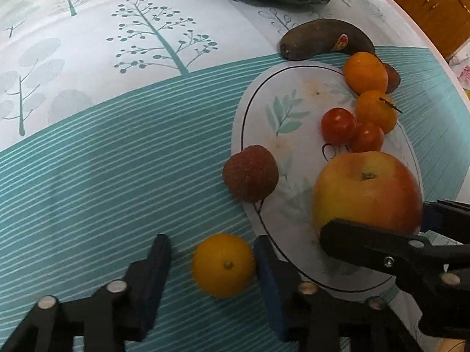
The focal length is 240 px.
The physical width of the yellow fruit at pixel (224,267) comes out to 1 in.
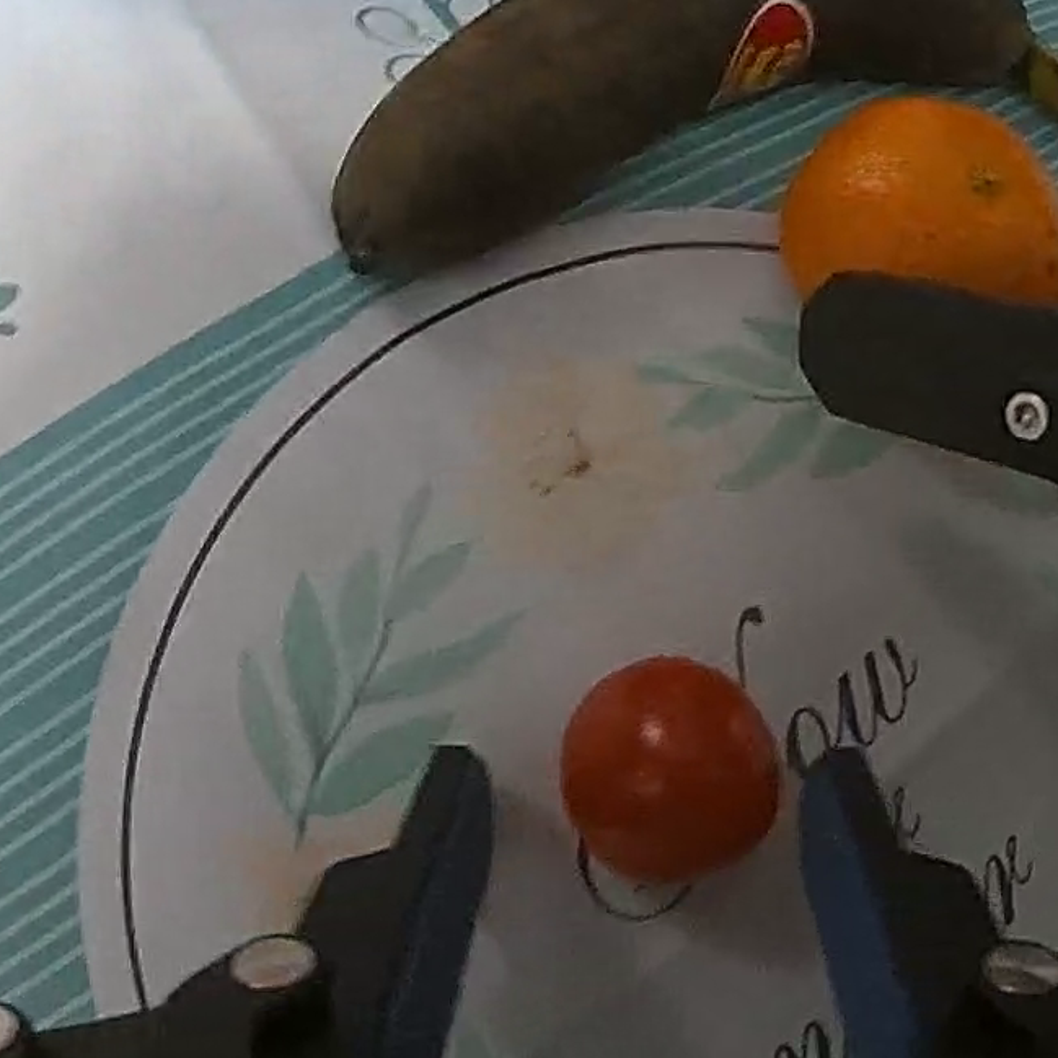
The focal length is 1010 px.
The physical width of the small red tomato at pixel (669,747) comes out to 1 in.
